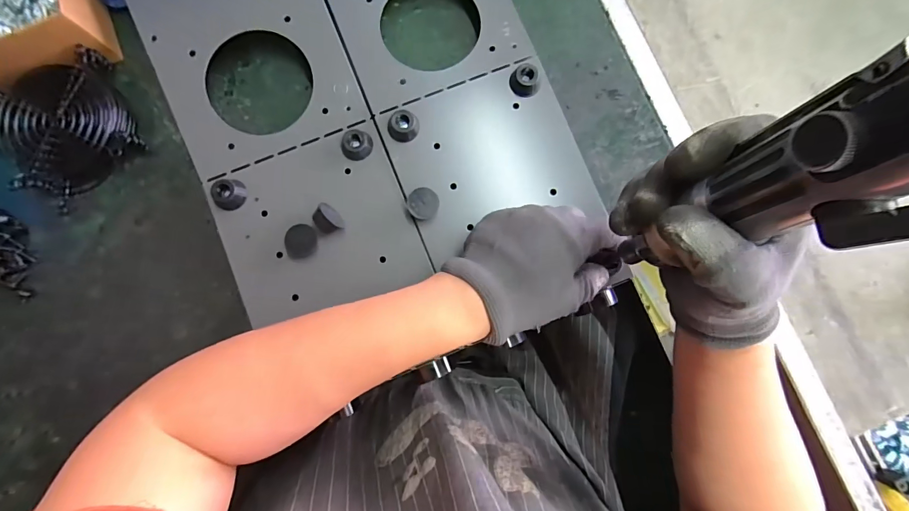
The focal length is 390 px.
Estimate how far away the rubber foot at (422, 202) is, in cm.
31.0
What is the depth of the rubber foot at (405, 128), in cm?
31.6
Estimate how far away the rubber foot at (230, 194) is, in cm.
31.0
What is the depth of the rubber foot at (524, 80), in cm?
32.1
